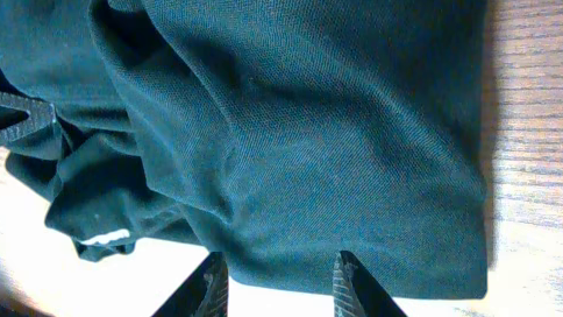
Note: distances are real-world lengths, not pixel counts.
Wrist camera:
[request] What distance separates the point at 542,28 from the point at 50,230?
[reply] Straight line: 15.4 in.
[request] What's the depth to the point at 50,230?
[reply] Looks like 13.7 in.
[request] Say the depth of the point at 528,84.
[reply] It's roughly 5.8 in from the lens.
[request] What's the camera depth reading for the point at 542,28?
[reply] Roughly 5.3 in from the viewpoint.
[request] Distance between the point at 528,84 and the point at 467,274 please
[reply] I get 3.7 in.
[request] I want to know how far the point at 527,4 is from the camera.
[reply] The depth is 5.3 in.
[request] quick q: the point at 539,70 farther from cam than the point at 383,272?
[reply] no
